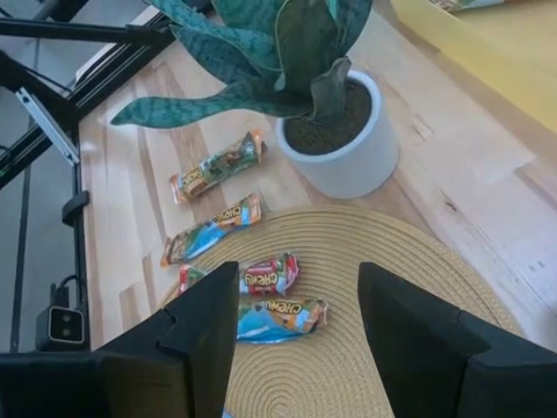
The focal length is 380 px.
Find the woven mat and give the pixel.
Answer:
[402,267]

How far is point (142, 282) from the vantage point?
0.446 meters

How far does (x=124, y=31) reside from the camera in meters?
0.625

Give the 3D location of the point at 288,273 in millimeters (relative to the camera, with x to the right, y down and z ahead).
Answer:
(9, 58, 341)

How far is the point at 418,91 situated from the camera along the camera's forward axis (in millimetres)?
379

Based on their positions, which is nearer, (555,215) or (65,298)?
(555,215)

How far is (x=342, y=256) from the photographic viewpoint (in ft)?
1.120

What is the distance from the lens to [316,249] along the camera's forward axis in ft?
1.170

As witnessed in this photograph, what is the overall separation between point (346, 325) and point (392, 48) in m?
0.299

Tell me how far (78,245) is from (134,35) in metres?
0.365

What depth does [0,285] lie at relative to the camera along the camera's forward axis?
2167mm

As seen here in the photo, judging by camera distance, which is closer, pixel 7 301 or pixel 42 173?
pixel 7 301

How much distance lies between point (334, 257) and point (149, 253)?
24.2cm

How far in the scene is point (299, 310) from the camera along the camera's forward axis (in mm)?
309

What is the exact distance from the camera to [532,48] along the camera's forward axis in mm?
342

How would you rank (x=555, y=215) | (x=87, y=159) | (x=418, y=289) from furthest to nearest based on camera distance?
(x=87, y=159), (x=555, y=215), (x=418, y=289)

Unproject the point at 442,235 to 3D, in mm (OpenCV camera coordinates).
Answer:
(133, 21, 311)

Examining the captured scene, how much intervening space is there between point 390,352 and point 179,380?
5.1 centimetres
